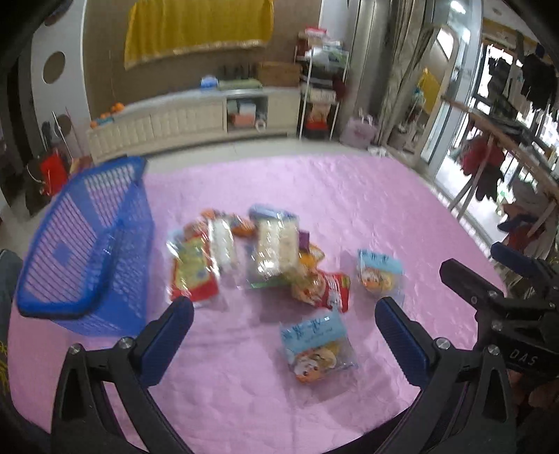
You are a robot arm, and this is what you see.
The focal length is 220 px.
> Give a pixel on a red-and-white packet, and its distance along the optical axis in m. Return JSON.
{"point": [328, 286], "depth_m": 0.282}
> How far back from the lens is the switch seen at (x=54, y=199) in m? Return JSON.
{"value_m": null}
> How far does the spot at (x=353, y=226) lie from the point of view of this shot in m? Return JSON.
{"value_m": 0.385}
